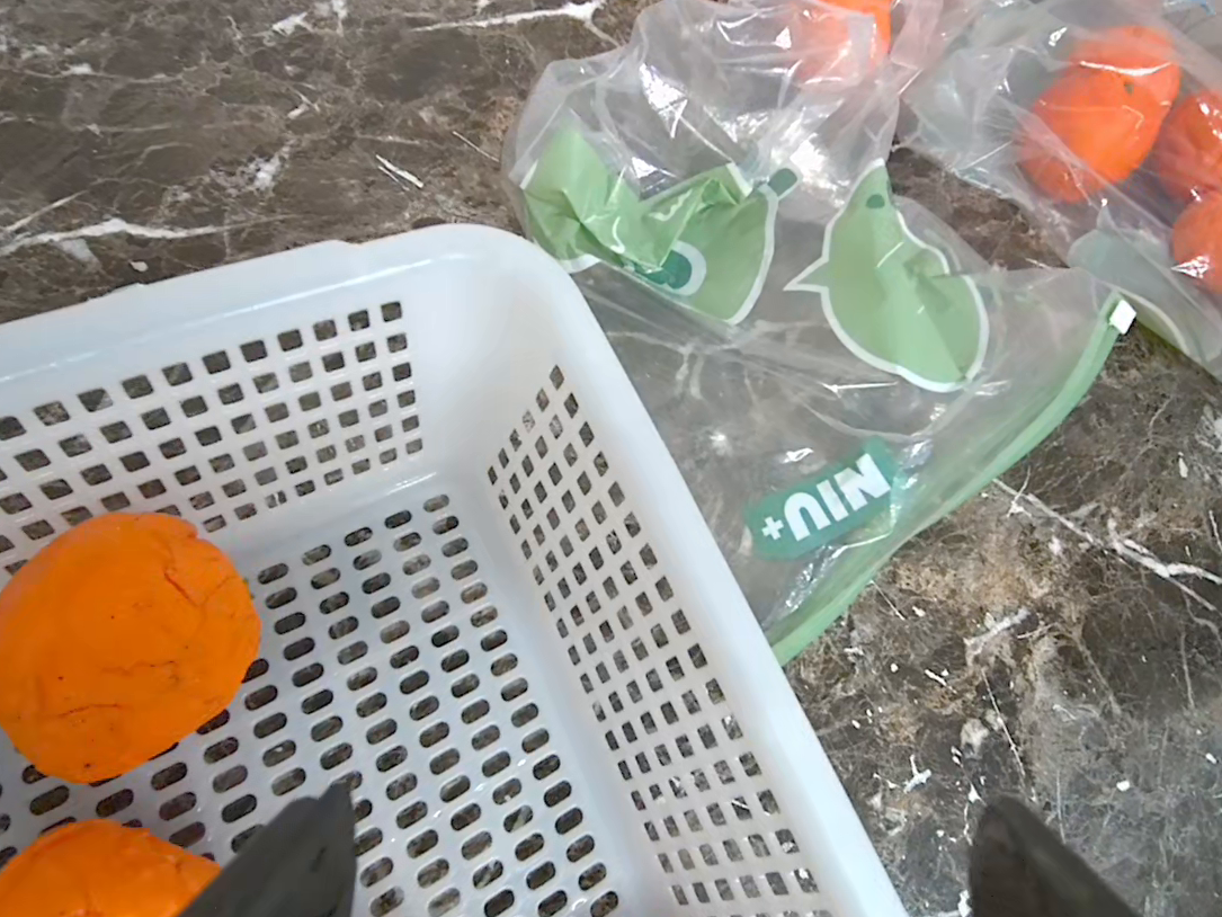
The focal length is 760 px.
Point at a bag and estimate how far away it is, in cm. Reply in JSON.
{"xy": [853, 368], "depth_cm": 31.8}
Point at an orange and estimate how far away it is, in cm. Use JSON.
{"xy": [116, 641], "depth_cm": 20.6}
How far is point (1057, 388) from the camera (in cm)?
33.3
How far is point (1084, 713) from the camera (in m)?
0.355
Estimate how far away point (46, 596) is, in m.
0.203
